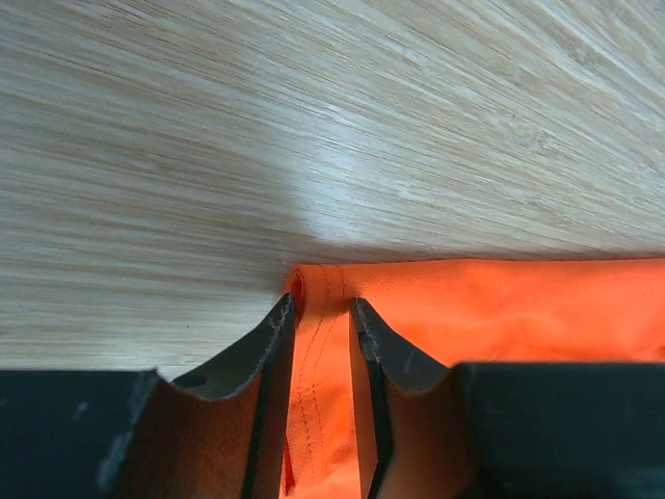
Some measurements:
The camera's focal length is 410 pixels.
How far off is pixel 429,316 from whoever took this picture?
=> It's 18.7 cm away.
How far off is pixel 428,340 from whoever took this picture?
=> It's 19.9 cm away.
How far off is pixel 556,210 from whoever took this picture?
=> It's 19.6 cm away.
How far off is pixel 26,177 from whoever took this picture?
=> It's 10.3 cm away.
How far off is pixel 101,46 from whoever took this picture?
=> It's 9.6 cm away.
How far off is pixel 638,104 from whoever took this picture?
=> It's 18.1 cm away.
